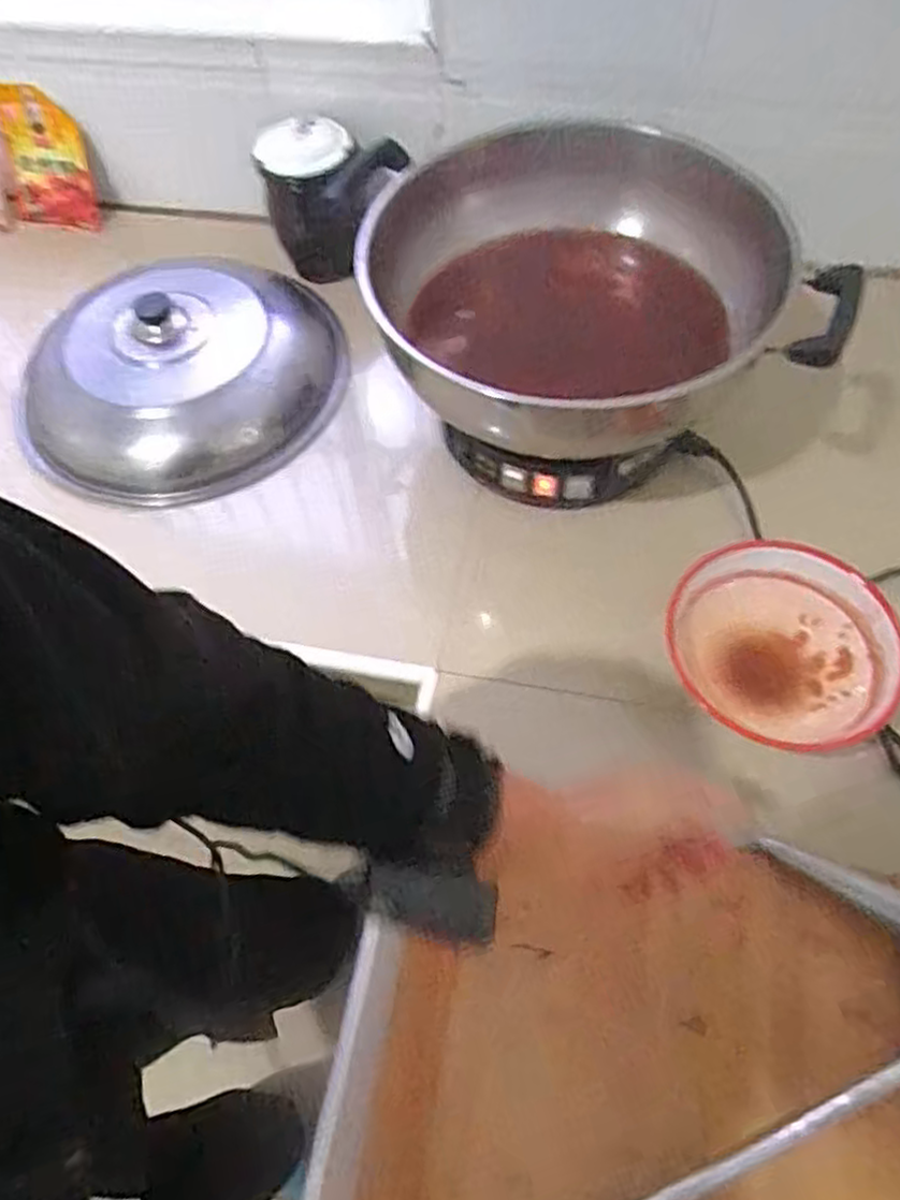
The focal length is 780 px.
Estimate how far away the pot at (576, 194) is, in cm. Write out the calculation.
Edges: (356, 283), (864, 283)
True size ≈ 45.4 cm
Size in pixels = 864 - 356 = 508 px
Distance from the camera = focal length · true size / size in pixels = 780 · 45.4 / 508 = 69.7 cm
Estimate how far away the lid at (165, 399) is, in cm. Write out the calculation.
Edges: (22, 383), (348, 383)
True size ≈ 35.0 cm
Size in pixels = 348 - 22 = 326 px
Distance from the camera = focal length · true size / size in pixels = 780 · 35.0 / 326 = 83.7 cm
